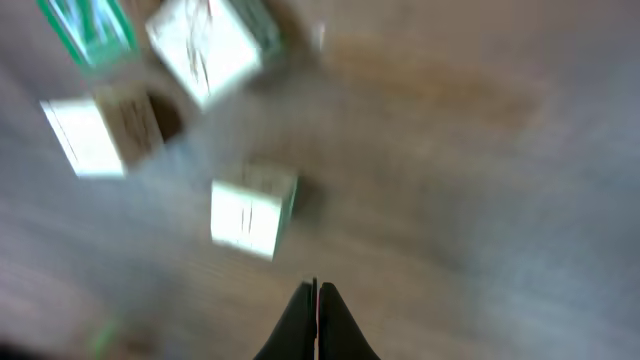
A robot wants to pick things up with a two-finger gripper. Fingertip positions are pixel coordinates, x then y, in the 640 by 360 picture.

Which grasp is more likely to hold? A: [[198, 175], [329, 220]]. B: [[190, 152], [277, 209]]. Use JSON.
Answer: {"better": "A", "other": "finger_hits_object"}

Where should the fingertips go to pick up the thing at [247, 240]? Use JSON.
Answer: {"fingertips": [[212, 176], [316, 205]]}

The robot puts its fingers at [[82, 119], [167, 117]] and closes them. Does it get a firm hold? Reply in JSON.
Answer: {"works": true}

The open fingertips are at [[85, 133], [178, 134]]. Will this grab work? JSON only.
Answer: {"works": true}

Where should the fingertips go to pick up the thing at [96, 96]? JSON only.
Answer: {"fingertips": [[83, 28], [155, 194]]}

